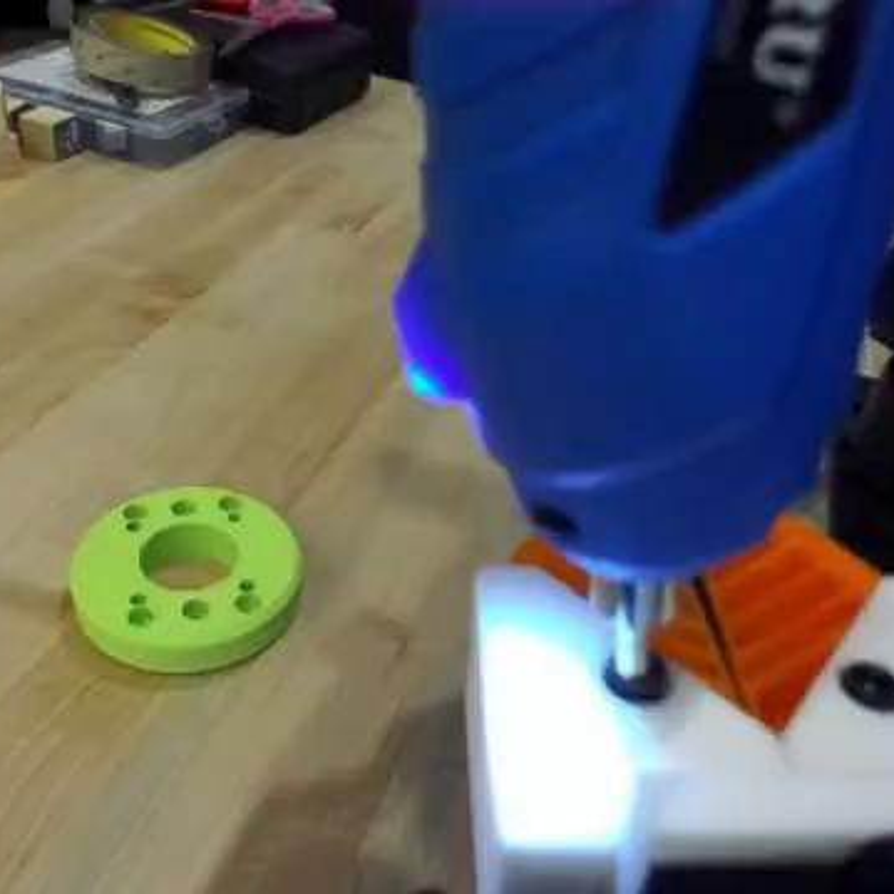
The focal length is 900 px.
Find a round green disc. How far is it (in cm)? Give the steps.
Location: (175, 629)
Edge pixels: (70, 579), (299, 579)
Apparent size = 299 - 70 = 229 px
Real size: about 8.5 cm
Distance from the camera = focal length * real size / apparent size = 900 * 8.5 / 229 = 33.4 cm
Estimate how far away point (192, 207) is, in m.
0.648
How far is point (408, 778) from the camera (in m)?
0.314
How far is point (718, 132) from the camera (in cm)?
7.0
